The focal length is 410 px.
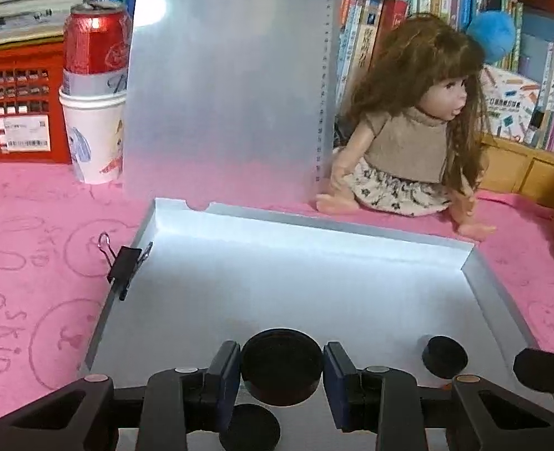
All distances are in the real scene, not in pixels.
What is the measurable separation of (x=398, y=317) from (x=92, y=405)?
27.3 centimetres

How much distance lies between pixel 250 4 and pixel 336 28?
0.327 ft

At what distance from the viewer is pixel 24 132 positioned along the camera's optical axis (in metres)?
0.41

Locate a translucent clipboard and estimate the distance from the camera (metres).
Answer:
(231,62), 0.410 metres

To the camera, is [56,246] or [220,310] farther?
[56,246]

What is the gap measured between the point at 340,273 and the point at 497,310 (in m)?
0.14

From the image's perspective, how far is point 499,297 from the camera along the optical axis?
0.32 metres

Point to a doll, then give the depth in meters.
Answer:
(414, 134), 0.439 meters

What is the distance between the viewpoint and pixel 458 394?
83 millimetres

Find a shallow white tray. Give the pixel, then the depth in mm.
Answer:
(297, 256), 351 mm

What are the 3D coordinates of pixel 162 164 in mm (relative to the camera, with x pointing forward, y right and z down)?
(402, -114, -61)

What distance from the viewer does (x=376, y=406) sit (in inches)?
3.76

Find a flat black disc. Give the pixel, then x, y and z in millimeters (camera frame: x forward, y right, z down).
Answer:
(250, 431), at (205, -15, 111)

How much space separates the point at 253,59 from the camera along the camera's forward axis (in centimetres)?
41.6

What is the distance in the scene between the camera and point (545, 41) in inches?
18.90

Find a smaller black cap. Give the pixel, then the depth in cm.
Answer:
(444, 354), 27.1 cm

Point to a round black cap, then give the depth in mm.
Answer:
(282, 367), 155 mm

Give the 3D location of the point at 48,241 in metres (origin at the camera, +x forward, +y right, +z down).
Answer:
(0.317, -0.196, 0.011)

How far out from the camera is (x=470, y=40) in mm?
381

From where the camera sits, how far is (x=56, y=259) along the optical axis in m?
0.30

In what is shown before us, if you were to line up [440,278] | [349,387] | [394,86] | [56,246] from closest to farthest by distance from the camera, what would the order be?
1. [349,387]
2. [56,246]
3. [440,278]
4. [394,86]

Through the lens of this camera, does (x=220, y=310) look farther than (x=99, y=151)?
No

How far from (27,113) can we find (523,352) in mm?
510
